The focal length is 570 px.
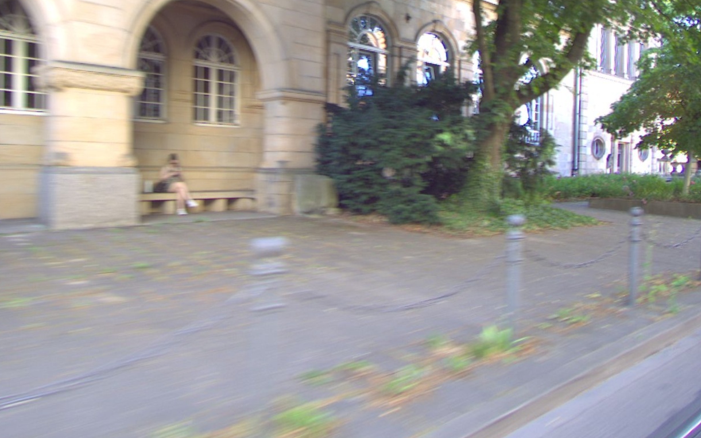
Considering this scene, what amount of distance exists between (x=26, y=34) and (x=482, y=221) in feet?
32.8

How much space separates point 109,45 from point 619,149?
30.1 metres

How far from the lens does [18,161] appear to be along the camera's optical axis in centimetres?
1075

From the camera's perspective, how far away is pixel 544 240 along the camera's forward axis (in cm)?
1089

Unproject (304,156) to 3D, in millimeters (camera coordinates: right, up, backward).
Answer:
(-1080, 1410, -13198)

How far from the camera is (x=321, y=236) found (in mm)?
9745

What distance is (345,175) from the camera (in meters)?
12.0

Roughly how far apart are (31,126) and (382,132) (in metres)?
7.05

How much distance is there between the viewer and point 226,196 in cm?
1421

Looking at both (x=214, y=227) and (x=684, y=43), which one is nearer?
(x=214, y=227)

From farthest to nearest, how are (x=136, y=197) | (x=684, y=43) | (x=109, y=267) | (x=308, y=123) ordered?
1. (x=684, y=43)
2. (x=308, y=123)
3. (x=136, y=197)
4. (x=109, y=267)

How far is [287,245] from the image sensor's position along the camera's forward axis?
8683 mm

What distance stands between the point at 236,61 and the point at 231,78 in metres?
0.86

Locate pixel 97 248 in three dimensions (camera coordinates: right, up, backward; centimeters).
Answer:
(-353, -41, -772)

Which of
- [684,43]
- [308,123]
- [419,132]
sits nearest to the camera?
[419,132]

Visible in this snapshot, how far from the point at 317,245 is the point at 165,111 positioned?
6.50 m

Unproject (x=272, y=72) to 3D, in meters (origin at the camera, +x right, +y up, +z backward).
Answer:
(-1.79, 3.24, -12.78)

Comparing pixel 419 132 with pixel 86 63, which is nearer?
pixel 86 63

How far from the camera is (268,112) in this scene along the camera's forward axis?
42.6 feet

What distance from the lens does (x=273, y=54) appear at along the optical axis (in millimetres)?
12561

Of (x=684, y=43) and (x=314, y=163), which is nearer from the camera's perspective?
(x=314, y=163)

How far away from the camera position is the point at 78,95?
9.45 m

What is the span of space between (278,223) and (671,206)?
1389 cm
